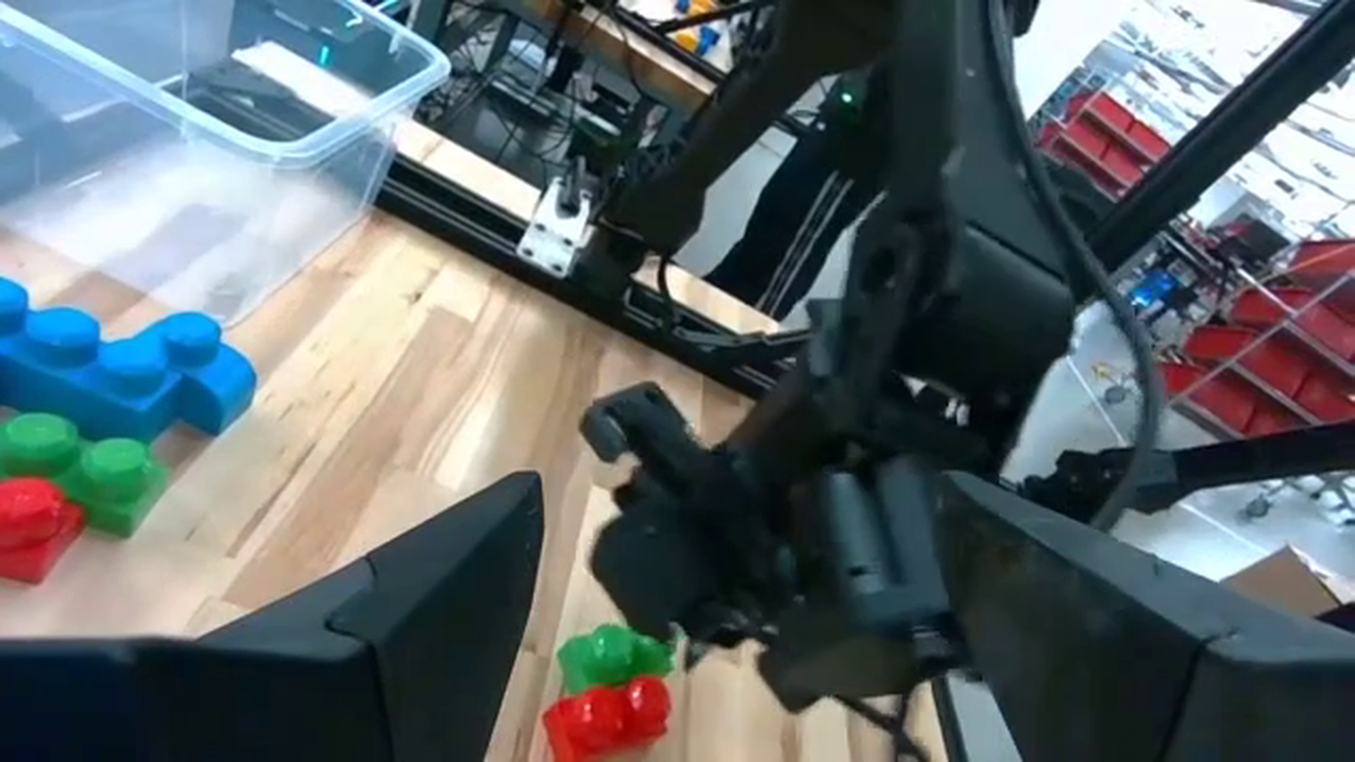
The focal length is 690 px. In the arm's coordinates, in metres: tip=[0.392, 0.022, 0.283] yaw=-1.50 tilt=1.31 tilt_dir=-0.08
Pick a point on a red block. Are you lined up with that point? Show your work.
Red block: pixel (39, 519)
Where the gripper would land, going straight down: below the image
Offset right in the image ≈ -0.182 m
Offset up in the image ≈ 0.118 m
Image right, in the arm's axes = (cos(yaw), sin(yaw)) = (cos(-1.50), sin(-1.50)) = (0.071, -0.997)
Image up, in the arm's axes = (-sin(yaw), cos(yaw)) = (0.997, 0.071)
Move = offset right × image right + offset up × image up = -0.182 × (0.071, -0.997) + 0.118 × (0.997, 0.071) = (0.105, 0.190) m
Target = tip + move = (0.392, 0.022) + (0.105, 0.190) = (0.497, 0.212) m
Length of the move = √(0.105² + 0.190²) = 0.217 m
Lined up (within 0.02 m)? 0.217 ≥ 0.02, so no
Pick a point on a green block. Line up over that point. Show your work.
Green block: pixel (604, 657)
Where the gripper would land, going straight down: below the image
Offset right in the image ≈ 0.082 m
Offset up in the image ≈ 0.139 m
Image right, in the arm's axes = (cos(yaw), sin(yaw)) = (cos(-1.50), sin(-1.50)) = (0.071, -0.997)
Image up, in the arm's axes = (-sin(yaw), cos(yaw)) = (0.997, 0.071)
Move = offset right × image right + offset up × image up = 0.082 × (0.071, -0.997) + 0.139 × (0.997, 0.071) = (0.144, -0.072) m
Target = tip + move = (0.392, 0.022) + (0.144, -0.072) = (0.536, -0.050) m
Length of the move = √(0.144² + (-0.072)²) = 0.161 m
Lined up already (within 0.02 m)? 0.161 ≥ 0.02, so no
